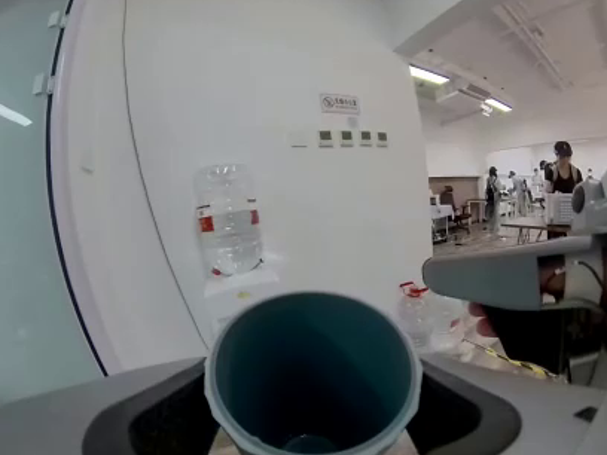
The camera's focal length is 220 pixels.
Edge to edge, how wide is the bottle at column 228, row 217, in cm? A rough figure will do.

Roughly 24cm.

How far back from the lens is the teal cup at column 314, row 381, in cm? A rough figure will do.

Depth: 10cm.

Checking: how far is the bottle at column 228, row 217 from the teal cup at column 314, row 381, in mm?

Best guess: 823mm.

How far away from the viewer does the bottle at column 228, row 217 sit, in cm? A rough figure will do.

Roughly 84cm.

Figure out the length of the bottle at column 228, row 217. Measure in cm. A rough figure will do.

44cm.

